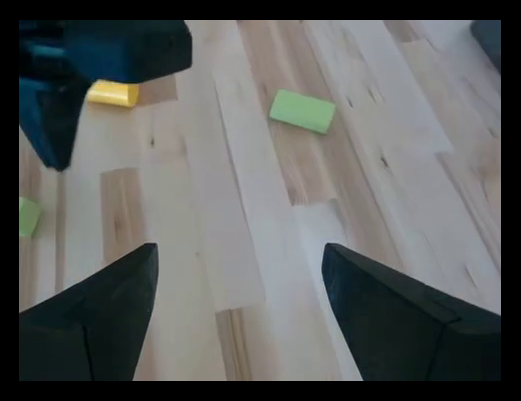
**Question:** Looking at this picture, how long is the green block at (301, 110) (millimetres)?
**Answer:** Approximately 64 millimeters.

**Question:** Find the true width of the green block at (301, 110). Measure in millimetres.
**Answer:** Maybe 34 millimeters.

